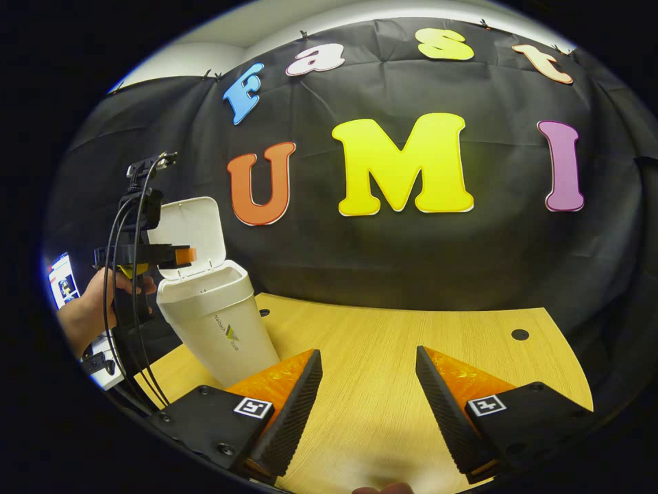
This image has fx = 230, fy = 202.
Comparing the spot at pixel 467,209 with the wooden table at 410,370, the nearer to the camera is the wooden table at 410,370.
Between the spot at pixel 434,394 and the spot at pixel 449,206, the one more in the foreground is the spot at pixel 434,394.
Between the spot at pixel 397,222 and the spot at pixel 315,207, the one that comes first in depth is the spot at pixel 397,222.
